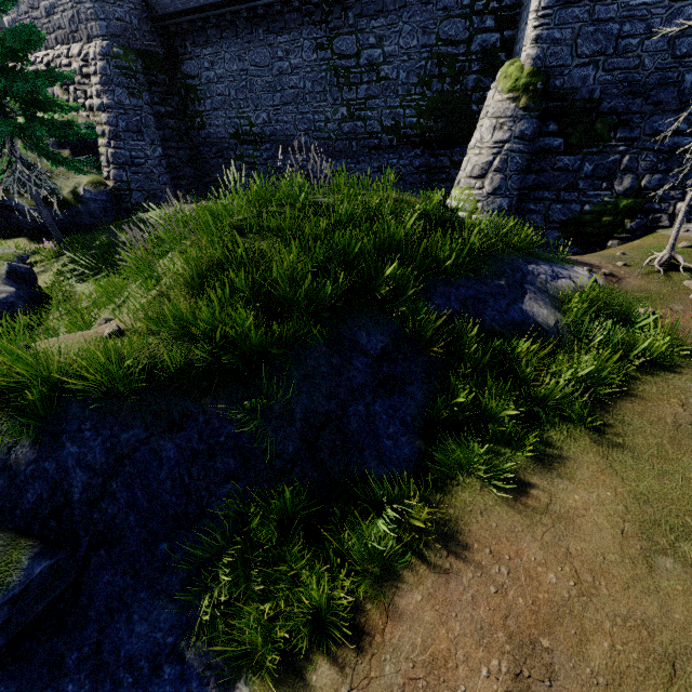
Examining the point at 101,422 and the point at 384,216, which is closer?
the point at 101,422

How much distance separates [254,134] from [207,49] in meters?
4.67

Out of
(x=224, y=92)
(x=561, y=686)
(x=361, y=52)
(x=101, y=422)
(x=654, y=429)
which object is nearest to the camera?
(x=561, y=686)

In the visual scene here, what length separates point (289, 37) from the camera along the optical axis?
16969 mm

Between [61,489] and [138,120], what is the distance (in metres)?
21.5

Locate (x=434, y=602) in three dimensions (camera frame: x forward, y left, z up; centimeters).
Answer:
(407, -104, -302)

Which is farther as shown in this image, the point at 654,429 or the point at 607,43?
the point at 607,43

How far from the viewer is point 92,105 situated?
18938 mm

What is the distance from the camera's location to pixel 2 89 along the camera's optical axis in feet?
36.1

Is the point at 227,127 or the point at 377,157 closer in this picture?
the point at 377,157

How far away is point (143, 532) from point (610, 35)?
16.7 metres

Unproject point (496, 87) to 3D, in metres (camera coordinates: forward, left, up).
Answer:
(11.93, -5.20, 8.93)

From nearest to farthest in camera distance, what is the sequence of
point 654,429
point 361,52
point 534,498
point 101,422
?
point 101,422 → point 534,498 → point 654,429 → point 361,52

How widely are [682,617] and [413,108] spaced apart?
18.9 metres

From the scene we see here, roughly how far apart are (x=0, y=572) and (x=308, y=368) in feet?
13.1

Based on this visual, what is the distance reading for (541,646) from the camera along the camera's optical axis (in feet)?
12.1

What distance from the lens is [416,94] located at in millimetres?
15945

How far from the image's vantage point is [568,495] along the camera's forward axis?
4.87m

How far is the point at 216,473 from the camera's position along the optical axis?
477 cm

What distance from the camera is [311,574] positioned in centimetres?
416

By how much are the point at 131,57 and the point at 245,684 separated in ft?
84.2

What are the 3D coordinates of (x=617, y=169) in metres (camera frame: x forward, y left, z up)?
(11.49, -9.03, 5.87)

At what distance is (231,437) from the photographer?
4.88 metres
